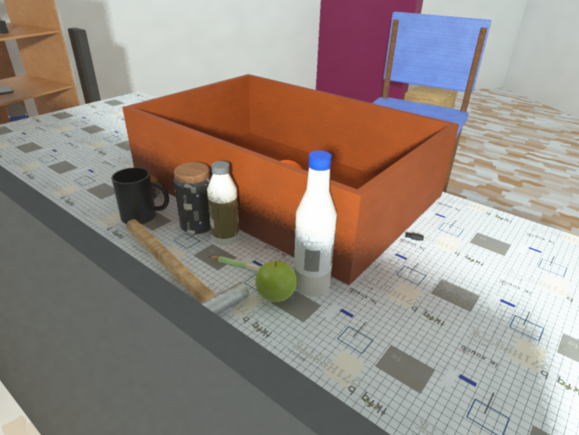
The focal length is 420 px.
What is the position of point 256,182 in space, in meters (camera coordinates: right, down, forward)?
(-0.058, -0.062, 0.734)

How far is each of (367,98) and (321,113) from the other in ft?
6.192

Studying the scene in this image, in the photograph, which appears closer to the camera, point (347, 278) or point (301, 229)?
point (301, 229)

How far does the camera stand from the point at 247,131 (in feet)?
4.073

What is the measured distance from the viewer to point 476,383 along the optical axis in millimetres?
542

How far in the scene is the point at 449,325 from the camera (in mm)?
625

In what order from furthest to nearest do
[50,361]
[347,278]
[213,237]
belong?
[213,237]
[347,278]
[50,361]

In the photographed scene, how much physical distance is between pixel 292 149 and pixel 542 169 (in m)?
2.030

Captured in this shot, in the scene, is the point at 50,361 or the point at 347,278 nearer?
the point at 50,361

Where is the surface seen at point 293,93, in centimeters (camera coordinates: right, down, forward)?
(1.1, -32.3, 108.8)

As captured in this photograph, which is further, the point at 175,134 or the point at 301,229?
the point at 175,134

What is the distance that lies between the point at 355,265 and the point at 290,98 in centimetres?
58.2

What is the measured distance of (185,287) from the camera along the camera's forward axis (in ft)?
2.177

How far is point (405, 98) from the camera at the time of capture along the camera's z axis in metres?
2.712

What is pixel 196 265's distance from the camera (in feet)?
2.386

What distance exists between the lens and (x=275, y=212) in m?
0.735

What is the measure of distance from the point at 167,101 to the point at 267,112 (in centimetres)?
29.6

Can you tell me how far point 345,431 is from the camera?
0.180m

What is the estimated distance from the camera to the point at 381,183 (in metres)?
0.646

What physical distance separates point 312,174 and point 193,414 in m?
0.370

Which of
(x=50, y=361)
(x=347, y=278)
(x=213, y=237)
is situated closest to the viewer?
(x=50, y=361)

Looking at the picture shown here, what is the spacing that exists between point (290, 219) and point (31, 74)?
161.5 cm

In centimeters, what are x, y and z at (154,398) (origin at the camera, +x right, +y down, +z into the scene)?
(-10.0, 13.3, 30.9)
